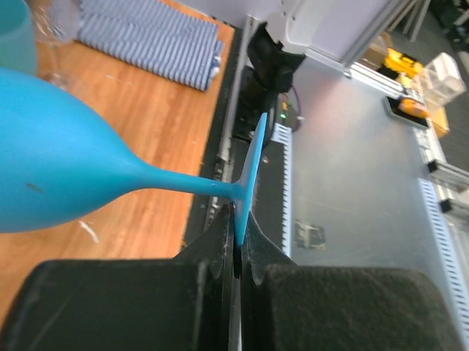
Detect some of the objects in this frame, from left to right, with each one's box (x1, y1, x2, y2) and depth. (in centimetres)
clear wine glass: [26, 0, 80, 91]; 31.4 cm
striped cloth towel: [77, 0, 223, 91]; 53.4 cm
clear plastic container: [412, 53, 466, 113]; 178.8 cm

